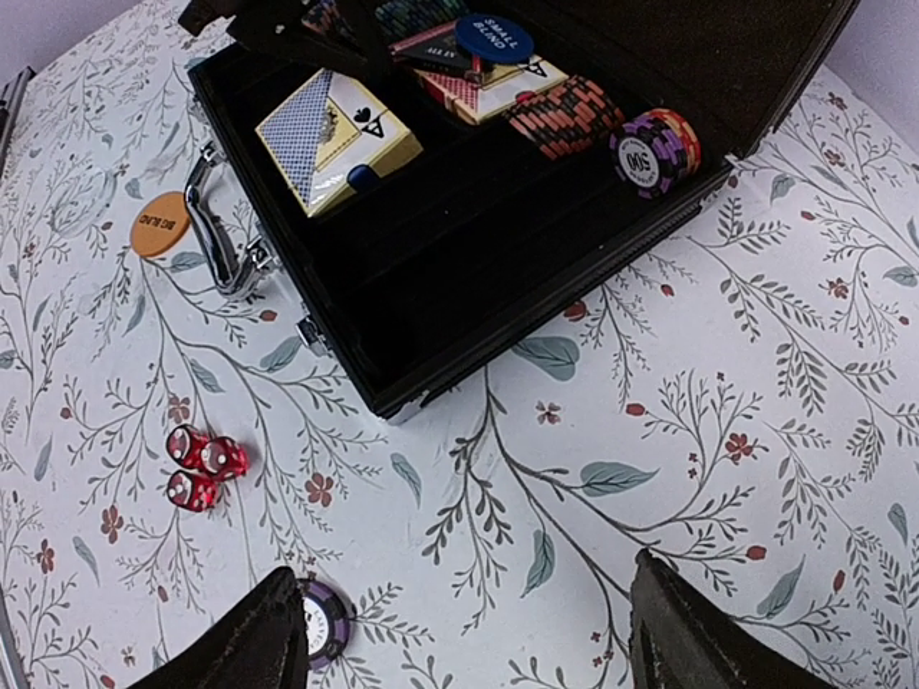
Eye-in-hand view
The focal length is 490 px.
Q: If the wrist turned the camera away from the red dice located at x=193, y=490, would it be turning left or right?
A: right
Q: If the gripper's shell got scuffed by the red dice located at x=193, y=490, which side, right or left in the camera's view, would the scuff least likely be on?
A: right
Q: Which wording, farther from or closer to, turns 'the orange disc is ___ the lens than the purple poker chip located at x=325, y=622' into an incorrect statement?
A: closer to
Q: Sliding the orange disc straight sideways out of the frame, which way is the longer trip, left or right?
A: right
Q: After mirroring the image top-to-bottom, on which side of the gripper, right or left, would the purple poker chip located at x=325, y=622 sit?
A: left
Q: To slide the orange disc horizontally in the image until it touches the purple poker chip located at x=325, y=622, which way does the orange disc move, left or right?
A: right
